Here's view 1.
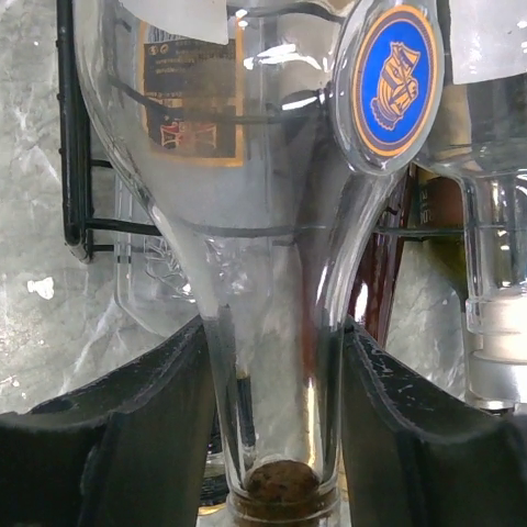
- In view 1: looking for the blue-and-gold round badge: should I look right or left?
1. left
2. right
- 2
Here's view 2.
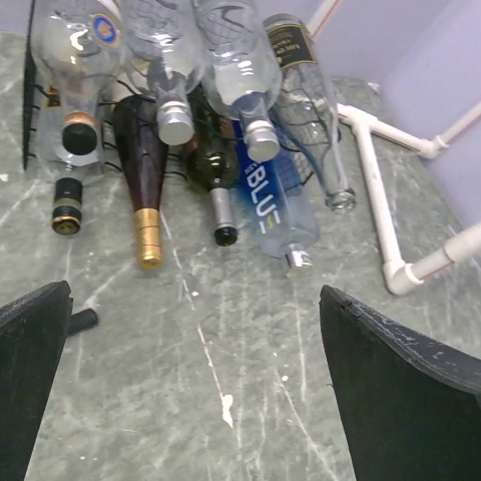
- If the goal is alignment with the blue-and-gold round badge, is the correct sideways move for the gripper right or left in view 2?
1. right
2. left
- 2
